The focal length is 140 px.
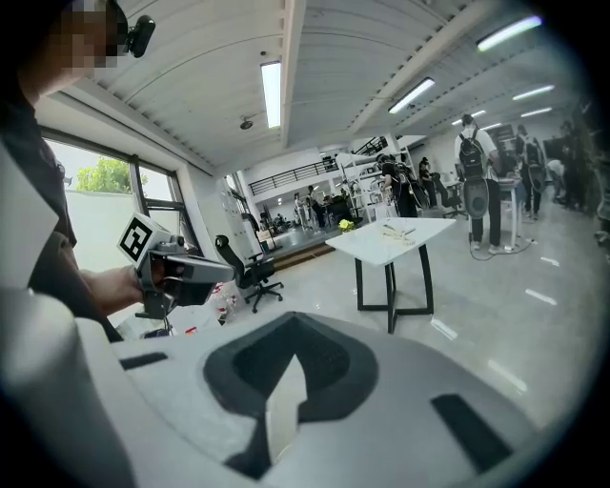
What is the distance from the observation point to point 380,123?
315.9cm

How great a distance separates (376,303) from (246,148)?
12.332 ft

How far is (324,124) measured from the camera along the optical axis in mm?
2812

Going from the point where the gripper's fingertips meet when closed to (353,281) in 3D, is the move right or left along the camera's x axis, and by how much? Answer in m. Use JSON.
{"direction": "right", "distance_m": 0.745}

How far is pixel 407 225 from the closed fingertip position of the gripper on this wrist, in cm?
99.3

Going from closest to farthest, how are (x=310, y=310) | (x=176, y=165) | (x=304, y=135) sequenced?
(x=310, y=310) → (x=176, y=165) → (x=304, y=135)

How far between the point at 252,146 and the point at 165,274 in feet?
11.903

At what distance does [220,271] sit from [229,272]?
0.49 inches

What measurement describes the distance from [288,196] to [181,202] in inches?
147.06

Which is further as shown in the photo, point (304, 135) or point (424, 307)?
point (304, 135)

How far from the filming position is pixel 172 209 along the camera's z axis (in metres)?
1.877

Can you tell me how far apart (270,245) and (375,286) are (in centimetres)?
376.8

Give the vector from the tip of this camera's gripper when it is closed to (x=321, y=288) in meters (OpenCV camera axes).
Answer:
(0.337, 0.570, 1.827)

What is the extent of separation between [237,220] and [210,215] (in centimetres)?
61.0

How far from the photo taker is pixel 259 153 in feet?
10.266

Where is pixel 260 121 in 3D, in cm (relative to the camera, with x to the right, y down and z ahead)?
(-67.0, -220.6, 209.5)

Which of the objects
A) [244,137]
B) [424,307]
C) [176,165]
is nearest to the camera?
[424,307]

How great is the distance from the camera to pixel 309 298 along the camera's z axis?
1.779 meters

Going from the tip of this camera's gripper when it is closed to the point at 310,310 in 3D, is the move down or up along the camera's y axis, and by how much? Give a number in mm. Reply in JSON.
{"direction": "down", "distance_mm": 708}

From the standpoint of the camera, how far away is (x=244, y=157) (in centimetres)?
313.0

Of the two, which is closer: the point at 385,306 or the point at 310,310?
the point at 385,306

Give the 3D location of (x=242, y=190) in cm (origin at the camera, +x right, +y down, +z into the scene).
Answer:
(-207.4, -200.8, 502.6)

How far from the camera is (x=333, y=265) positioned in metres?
2.543

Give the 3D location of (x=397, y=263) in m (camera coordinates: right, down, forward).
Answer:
(1.392, 0.278, 1.759)

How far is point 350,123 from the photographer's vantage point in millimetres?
2966

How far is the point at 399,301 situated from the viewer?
1138mm
